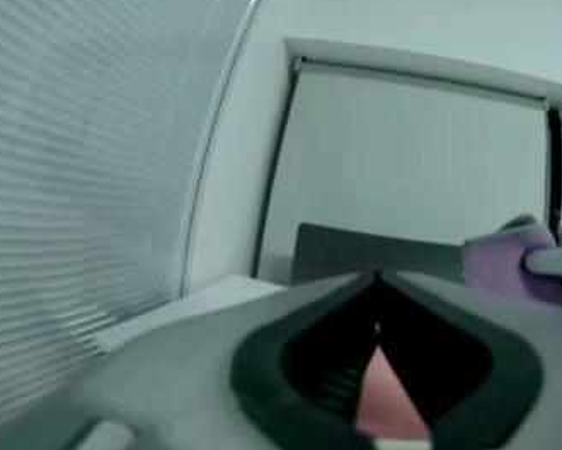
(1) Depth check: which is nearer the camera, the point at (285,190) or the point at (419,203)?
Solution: point at (419,203)
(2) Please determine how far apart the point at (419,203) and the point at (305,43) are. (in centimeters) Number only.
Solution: 93.0
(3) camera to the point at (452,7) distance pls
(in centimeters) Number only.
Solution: 73.4
